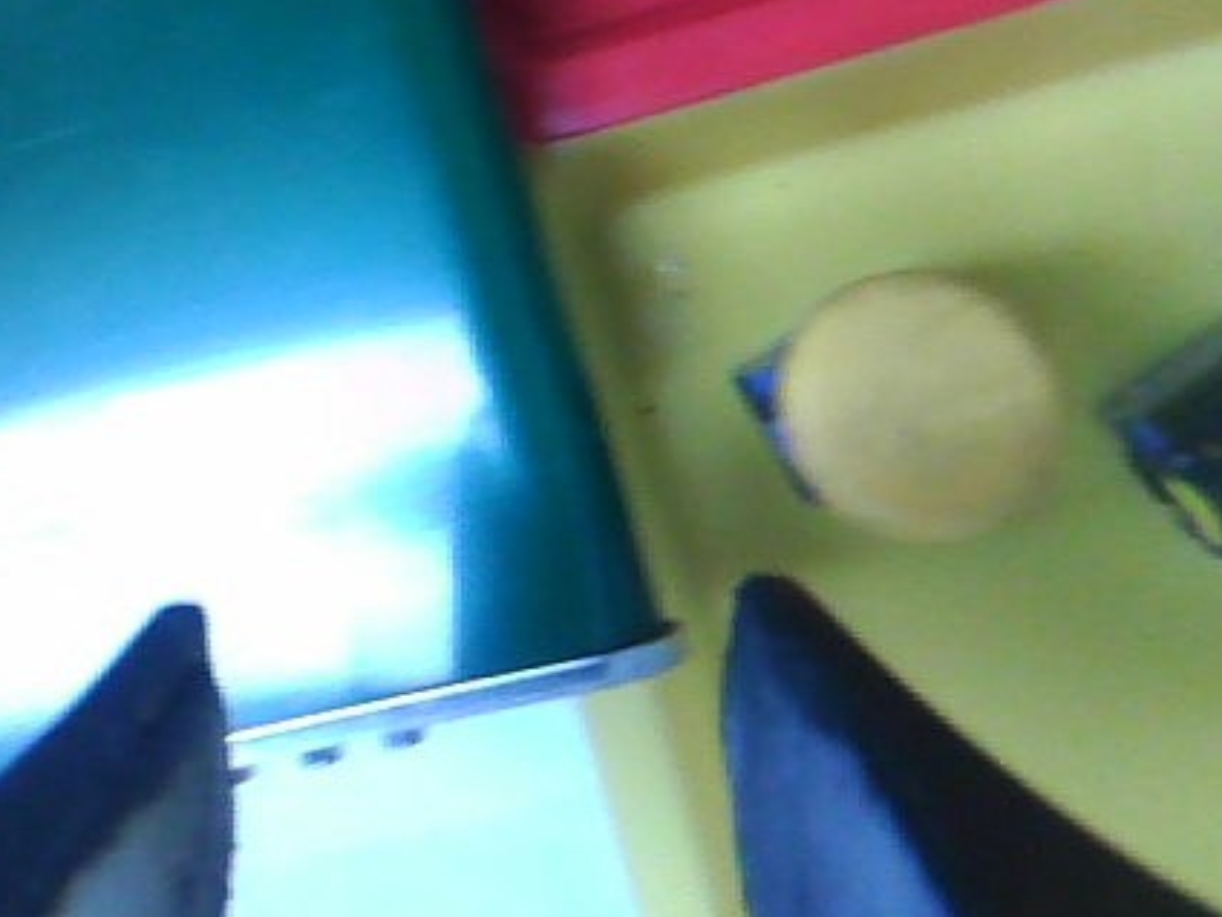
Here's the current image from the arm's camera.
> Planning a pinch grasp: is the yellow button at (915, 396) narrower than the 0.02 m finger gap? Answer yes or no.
No.
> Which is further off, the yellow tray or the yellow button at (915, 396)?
The yellow tray.
